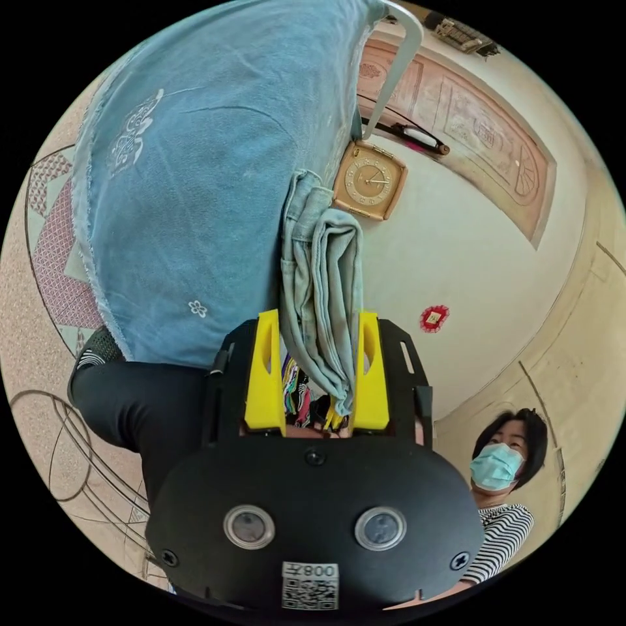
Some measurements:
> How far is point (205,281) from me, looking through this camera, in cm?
13.4
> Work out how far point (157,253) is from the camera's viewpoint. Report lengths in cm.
11.3
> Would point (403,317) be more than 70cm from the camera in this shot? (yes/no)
yes
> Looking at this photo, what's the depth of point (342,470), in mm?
43
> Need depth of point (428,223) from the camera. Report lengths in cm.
82.9
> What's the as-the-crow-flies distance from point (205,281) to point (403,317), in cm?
128.6
